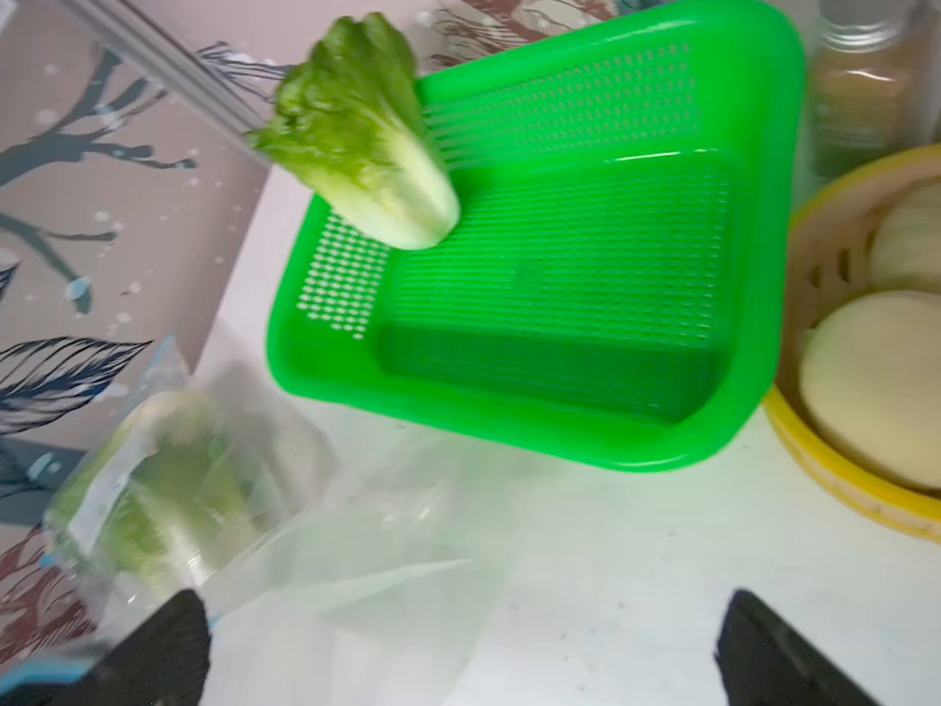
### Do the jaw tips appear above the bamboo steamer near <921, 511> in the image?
no

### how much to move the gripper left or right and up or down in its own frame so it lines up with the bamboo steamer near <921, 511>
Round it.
right: 18 centimetres, then down: 7 centimetres

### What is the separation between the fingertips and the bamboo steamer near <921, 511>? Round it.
22 centimetres

